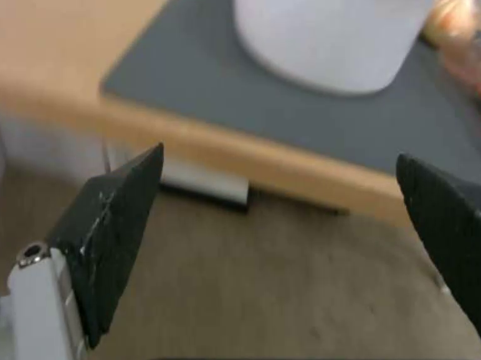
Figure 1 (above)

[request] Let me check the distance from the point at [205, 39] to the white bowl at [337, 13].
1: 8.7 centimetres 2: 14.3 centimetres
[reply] 2
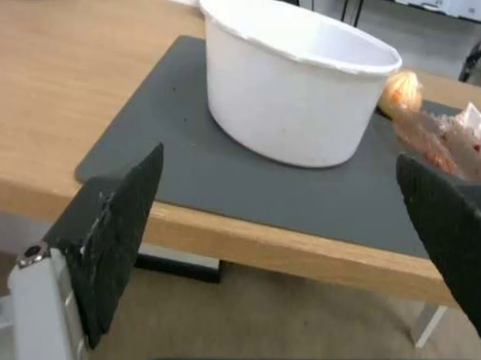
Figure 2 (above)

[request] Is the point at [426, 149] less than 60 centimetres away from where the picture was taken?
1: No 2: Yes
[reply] 2
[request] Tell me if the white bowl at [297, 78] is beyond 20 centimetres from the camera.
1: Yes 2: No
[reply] 1
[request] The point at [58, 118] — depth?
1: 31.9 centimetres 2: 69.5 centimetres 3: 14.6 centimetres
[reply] 1
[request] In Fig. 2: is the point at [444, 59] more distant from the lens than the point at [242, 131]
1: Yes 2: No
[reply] 1
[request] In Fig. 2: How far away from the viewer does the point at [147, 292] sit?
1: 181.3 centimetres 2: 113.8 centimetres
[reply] 2
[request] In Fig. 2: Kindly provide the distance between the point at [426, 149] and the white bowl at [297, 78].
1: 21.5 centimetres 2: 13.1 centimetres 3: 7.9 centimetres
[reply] 1
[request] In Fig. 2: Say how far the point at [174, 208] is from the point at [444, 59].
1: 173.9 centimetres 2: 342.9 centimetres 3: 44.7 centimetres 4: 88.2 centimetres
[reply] 2
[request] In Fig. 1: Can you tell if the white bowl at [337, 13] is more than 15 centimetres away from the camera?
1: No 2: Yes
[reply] 2
